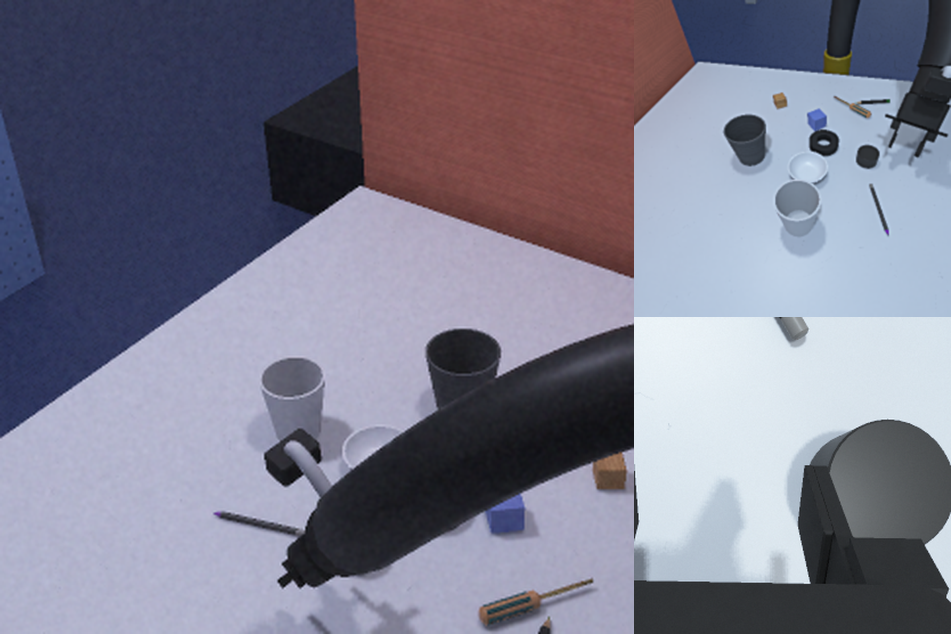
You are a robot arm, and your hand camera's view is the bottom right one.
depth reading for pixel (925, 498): 16.8 centimetres
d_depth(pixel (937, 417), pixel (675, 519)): 2.8 centimetres
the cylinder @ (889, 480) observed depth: 16.6 centimetres
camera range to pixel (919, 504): 16.7 centimetres
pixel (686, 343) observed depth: 18.0 centimetres
